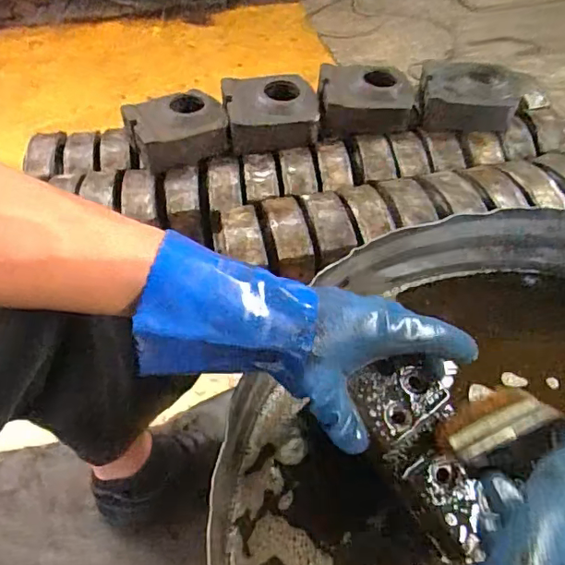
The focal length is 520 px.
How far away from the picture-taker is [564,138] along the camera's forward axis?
1.08m

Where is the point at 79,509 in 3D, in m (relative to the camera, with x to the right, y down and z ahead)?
(-0.297, 0.332, 0.766)

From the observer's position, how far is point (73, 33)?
203.3 centimetres

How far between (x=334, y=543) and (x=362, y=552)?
2.3cm

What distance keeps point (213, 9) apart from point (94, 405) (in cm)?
211.0

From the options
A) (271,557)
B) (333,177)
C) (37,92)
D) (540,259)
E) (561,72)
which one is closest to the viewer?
(271,557)

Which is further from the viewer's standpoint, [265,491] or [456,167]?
[456,167]

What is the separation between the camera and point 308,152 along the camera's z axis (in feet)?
3.52

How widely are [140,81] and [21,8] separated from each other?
1133mm

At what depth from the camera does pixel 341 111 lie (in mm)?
1065

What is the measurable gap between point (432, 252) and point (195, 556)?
0.51m

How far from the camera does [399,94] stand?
3.499 ft

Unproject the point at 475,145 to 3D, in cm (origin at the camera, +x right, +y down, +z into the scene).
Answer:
(40.0, -28.4, 108.3)

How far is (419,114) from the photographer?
1093 millimetres

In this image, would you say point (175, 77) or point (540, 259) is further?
point (175, 77)

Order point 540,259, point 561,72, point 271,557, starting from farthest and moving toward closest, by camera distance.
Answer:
point 561,72
point 540,259
point 271,557

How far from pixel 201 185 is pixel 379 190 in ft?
1.14

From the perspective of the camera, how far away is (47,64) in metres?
1.99

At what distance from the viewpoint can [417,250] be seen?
57.6 centimetres

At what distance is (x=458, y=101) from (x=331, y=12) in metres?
1.16

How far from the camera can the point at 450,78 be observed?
3.677 ft

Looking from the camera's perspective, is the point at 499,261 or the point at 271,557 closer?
the point at 271,557

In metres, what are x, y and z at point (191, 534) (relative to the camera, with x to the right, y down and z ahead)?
(-0.126, 0.349, 0.725)
